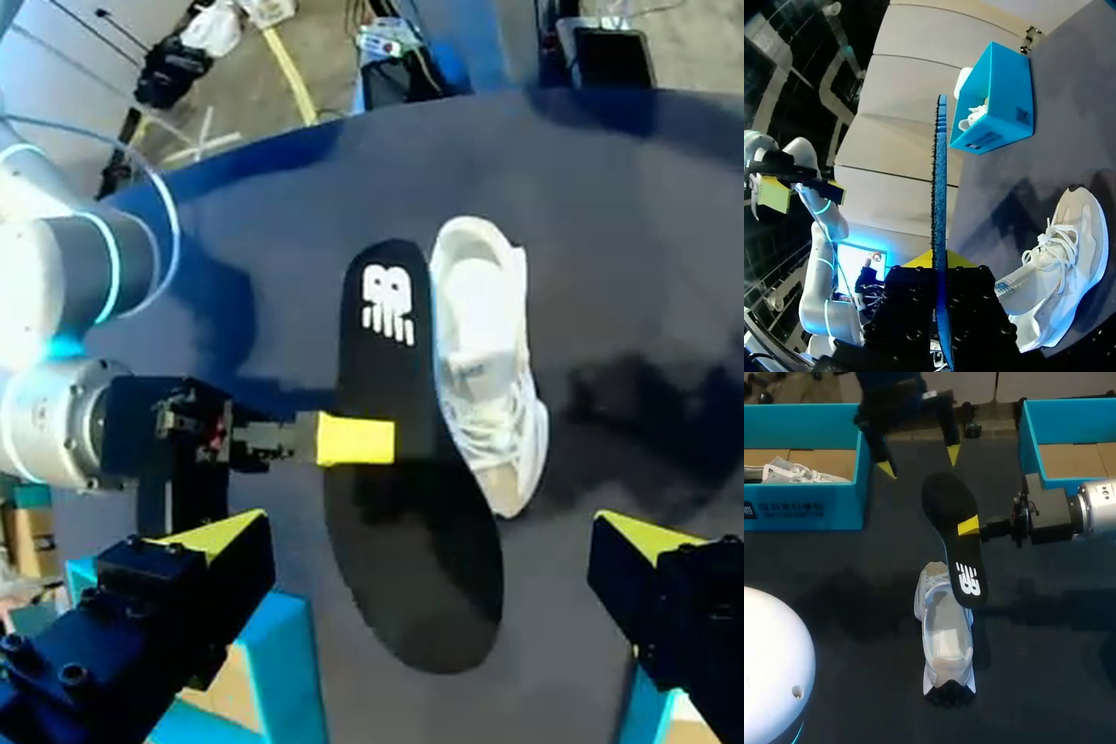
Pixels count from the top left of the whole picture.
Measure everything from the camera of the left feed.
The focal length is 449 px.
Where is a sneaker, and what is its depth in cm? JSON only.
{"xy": [482, 359], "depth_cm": 30.7}
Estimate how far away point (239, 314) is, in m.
0.563
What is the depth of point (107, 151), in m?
1.690
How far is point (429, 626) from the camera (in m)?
0.202
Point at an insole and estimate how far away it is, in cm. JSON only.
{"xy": [408, 467], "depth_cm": 22.6}
